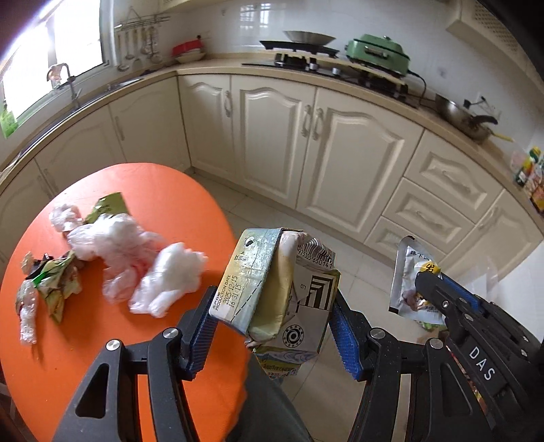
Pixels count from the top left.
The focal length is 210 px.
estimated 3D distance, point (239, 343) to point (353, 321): 14.3 centimetres
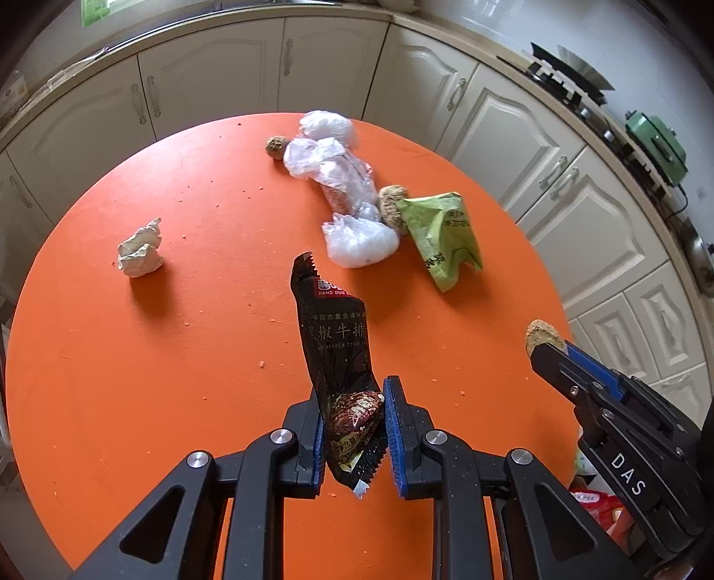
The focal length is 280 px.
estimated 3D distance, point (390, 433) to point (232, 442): 11.1 centimetres
